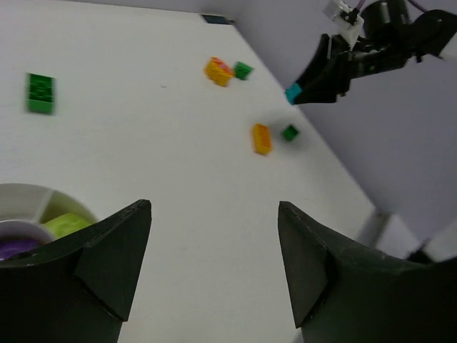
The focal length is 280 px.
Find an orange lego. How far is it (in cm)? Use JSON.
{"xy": [260, 132], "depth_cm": 60.1}
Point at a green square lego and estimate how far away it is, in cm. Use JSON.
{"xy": [40, 96], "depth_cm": 36.7}
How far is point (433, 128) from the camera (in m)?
0.67
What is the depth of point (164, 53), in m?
0.59
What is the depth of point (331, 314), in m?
0.07
